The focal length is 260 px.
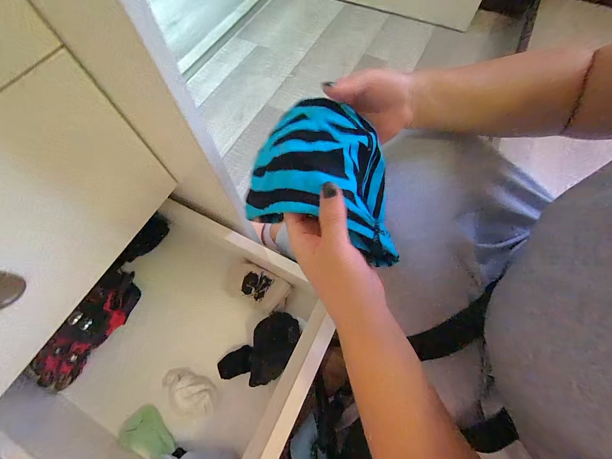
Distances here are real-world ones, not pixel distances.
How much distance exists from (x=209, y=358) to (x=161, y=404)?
0.326ft

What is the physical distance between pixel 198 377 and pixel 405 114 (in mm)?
481

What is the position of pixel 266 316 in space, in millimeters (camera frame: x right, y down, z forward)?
(-70, 152, 452)

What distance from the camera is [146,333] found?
489 mm

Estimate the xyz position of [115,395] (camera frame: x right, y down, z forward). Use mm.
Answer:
(-318, 278, 432)

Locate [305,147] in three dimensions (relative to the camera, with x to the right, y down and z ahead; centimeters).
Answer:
(-0.1, -6.9, 21.9)

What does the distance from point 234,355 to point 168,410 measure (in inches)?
5.15

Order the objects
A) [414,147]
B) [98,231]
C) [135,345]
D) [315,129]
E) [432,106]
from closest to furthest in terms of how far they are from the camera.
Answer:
[315,129]
[432,106]
[414,147]
[98,231]
[135,345]

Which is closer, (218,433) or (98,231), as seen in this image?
(98,231)

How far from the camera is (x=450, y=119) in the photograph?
0.941 ft

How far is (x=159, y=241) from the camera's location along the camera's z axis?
536 mm

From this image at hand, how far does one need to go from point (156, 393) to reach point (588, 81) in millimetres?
723

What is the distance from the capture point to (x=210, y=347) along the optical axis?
0.462 m

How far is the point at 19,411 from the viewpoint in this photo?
1.258 feet

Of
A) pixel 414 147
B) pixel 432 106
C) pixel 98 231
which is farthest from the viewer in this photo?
pixel 98 231

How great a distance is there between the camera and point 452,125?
292 millimetres

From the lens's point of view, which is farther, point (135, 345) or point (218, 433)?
point (135, 345)

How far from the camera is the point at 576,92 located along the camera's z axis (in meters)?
0.276

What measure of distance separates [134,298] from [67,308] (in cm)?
16.3

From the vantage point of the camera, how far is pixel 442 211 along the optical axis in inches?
12.29

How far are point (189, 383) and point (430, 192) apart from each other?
451 millimetres

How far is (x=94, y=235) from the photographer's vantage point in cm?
33.7
